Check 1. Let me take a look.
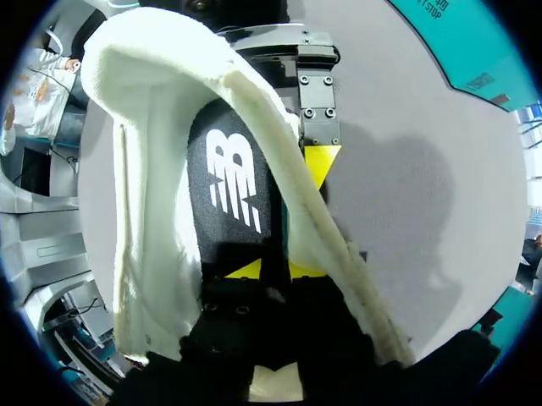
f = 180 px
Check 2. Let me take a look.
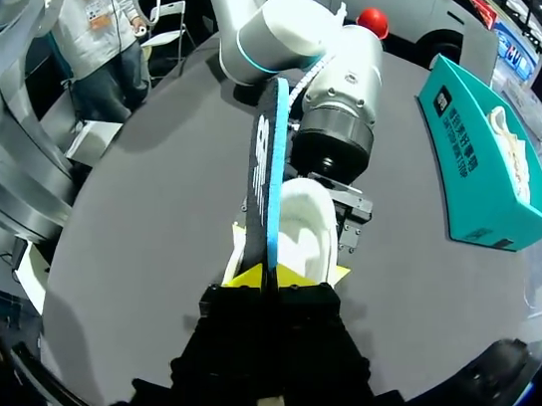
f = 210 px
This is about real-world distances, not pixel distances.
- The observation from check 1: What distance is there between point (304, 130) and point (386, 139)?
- Approx. 8.3 centimetres
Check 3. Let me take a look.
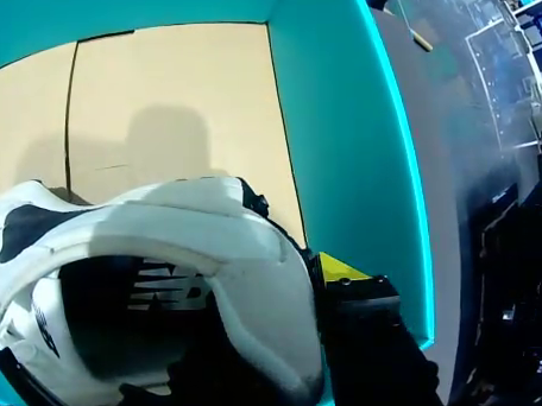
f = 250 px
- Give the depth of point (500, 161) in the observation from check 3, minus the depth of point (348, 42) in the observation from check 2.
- 164.2 centimetres
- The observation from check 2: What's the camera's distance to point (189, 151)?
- Approx. 29.9 centimetres
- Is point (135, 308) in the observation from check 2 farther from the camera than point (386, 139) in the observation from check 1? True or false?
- True
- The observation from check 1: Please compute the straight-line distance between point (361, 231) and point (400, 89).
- Approx. 14.1 centimetres
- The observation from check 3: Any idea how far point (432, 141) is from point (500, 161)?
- Approx. 272.3 centimetres
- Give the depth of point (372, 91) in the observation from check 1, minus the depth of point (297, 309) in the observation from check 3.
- 5.2 centimetres
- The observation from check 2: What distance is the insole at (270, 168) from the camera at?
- Approx. 10.6 centimetres
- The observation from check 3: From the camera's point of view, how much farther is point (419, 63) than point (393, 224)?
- Approx. 19.2 centimetres
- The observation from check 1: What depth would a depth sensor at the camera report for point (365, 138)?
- Approx. 12.4 centimetres
